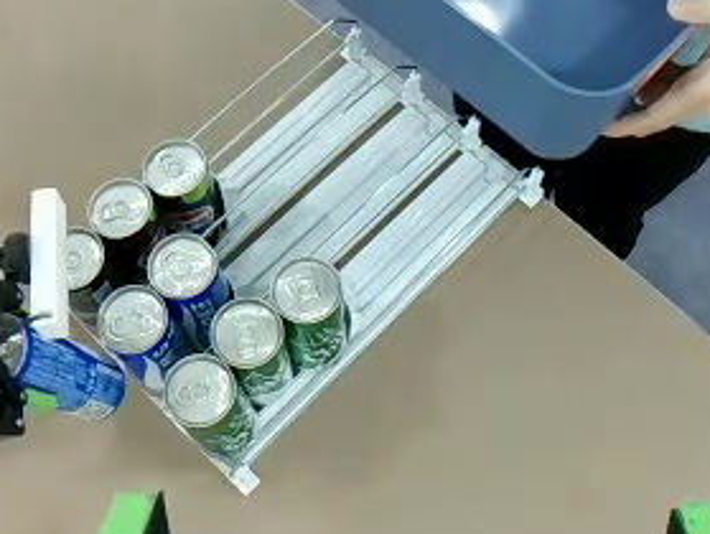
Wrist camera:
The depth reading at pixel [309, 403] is 29.8 inches.
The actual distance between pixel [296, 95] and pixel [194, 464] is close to 14.3 inches.
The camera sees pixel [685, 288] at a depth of 69.4 inches.
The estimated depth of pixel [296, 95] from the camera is 34.5 inches.
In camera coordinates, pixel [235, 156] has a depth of 33.5 inches.
